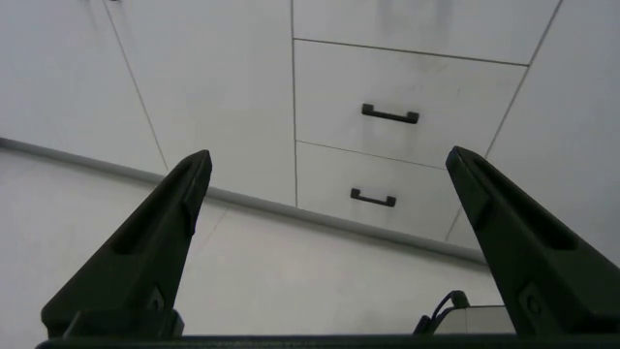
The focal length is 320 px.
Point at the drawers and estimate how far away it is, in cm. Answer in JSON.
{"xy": [407, 107], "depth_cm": 56.1}
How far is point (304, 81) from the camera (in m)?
0.59
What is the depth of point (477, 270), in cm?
79.3
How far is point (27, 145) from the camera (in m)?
1.08
